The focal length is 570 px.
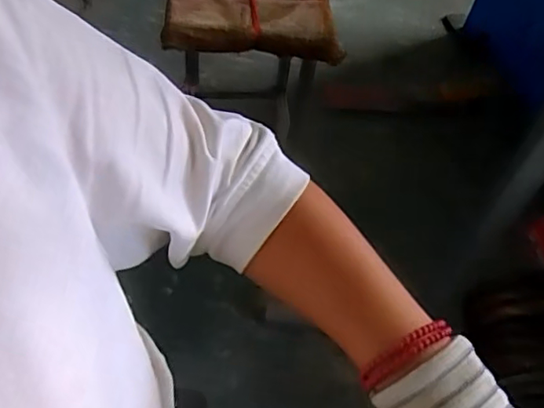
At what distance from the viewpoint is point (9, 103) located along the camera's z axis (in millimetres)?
201

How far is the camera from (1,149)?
0.20 m

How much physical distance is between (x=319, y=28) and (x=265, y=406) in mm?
888

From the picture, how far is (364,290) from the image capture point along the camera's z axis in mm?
323

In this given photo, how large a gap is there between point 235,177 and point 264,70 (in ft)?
3.11

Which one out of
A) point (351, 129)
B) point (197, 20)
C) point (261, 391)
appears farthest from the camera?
point (351, 129)

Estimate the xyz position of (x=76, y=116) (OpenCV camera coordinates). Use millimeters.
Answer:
(-83, -37, 237)

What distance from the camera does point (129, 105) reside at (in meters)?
0.27

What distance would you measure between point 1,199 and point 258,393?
1.30 metres

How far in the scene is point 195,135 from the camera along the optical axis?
305mm

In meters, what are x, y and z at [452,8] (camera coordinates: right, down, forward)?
(0.722, -0.786, 2.244)

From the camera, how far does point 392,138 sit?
1.89 m

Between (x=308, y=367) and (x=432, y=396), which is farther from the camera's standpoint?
(x=308, y=367)

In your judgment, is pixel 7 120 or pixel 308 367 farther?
pixel 308 367

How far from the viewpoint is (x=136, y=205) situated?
0.26m

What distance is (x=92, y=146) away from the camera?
244mm

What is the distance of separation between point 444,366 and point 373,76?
1684 mm

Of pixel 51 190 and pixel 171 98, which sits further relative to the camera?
pixel 171 98

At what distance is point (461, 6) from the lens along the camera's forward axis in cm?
223.0

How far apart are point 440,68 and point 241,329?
1.06m

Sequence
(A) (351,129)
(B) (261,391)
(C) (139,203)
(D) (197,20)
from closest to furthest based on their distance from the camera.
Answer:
(C) (139,203) < (D) (197,20) < (B) (261,391) < (A) (351,129)

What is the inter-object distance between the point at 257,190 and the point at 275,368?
118.1 centimetres

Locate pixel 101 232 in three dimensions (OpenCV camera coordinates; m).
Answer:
(-0.080, 0.013, 0.268)
